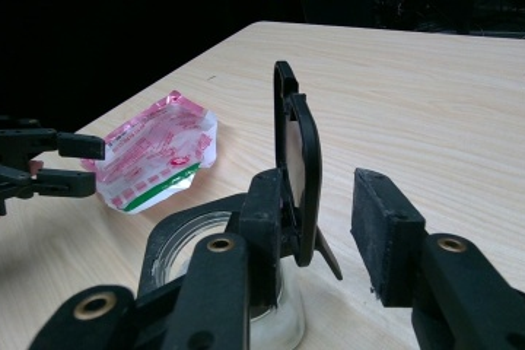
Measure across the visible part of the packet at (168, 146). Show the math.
Real size ≈ 14.9 cm
Edge pixels: (100, 192), (215, 115)
Size in pixels = √((215 - 100)² + (192 - 115)²) = 138 px
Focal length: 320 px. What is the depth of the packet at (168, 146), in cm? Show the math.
Distance from the camera = focal length · real size / size in pixels = 320 · 14.9 / 138 = 34.6 cm
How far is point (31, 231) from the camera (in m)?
0.351
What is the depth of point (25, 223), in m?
0.363
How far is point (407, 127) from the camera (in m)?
0.329
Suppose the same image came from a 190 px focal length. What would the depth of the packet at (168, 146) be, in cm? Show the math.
Distance from the camera = focal length · real size / size in pixels = 190 · 14.9 / 138 = 20.5 cm
